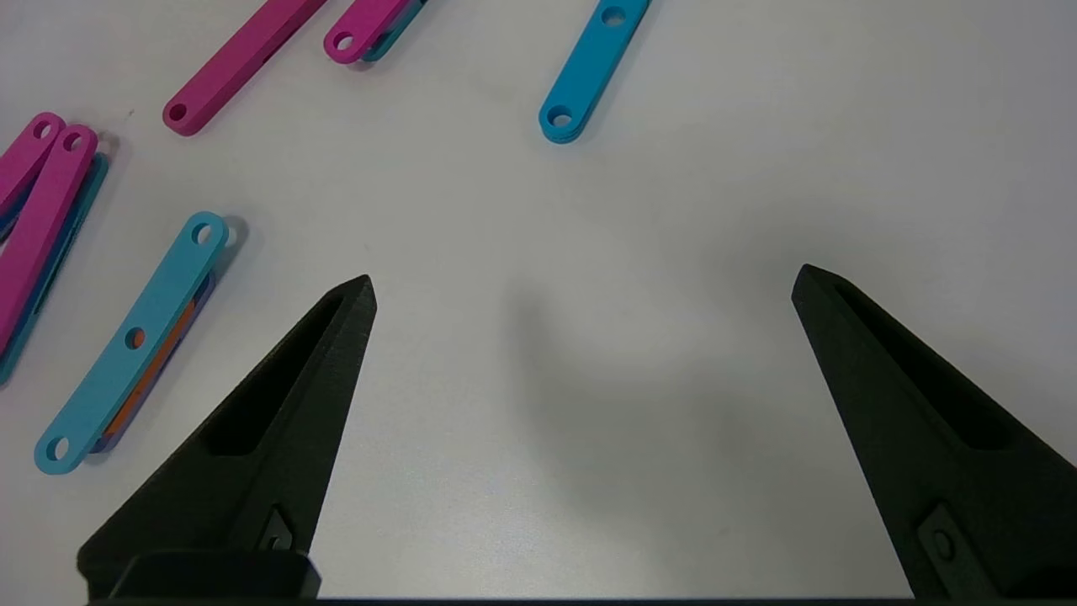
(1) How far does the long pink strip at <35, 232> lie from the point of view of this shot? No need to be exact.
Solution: Around 10 in.
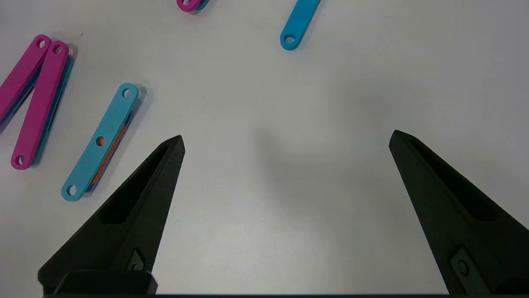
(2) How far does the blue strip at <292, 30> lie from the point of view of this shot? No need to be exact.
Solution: Around 9 in.
